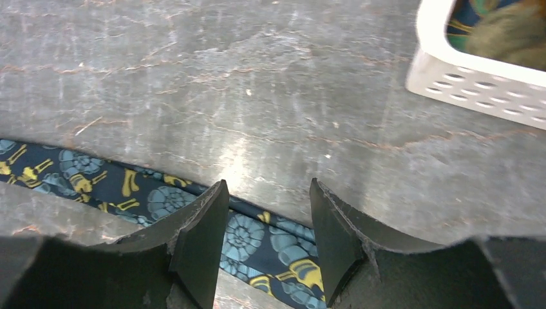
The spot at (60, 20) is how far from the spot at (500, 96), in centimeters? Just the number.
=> 35.9
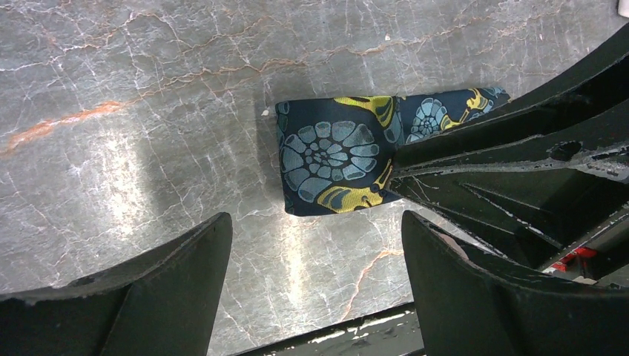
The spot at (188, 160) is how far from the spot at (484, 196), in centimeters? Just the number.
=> 16.1
